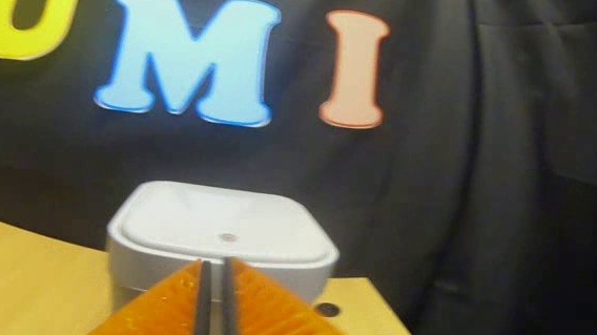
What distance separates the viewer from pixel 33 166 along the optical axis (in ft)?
1.750

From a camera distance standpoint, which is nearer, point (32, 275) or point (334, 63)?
point (32, 275)

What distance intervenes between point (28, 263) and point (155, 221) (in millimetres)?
434

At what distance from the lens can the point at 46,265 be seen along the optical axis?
0.473m

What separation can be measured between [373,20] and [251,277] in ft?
2.508

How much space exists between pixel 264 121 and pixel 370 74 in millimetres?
289

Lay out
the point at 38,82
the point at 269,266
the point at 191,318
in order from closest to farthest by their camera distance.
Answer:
the point at 191,318 → the point at 269,266 → the point at 38,82

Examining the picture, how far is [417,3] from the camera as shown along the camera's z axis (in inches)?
30.43

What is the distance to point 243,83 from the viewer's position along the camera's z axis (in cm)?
63.6

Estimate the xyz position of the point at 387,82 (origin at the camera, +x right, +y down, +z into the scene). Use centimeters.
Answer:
(22.4, -22.3, 77.2)

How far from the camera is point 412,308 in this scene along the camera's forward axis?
94.6cm

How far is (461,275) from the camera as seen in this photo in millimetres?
822

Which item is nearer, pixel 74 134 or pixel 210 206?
pixel 210 206

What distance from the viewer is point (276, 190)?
2.352 ft

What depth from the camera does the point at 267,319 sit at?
108 mm

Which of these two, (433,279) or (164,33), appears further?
(433,279)

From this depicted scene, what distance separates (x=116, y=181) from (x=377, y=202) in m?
0.605

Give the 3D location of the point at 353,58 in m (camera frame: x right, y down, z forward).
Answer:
(0.136, -0.275, 0.723)

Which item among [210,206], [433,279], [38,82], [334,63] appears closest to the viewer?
[210,206]

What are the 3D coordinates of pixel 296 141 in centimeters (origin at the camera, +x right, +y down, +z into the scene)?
(-0.3, -6.3, 71.1)

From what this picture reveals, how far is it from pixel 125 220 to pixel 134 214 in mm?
14

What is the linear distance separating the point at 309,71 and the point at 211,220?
0.495 m

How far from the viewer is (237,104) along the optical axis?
63.9 centimetres
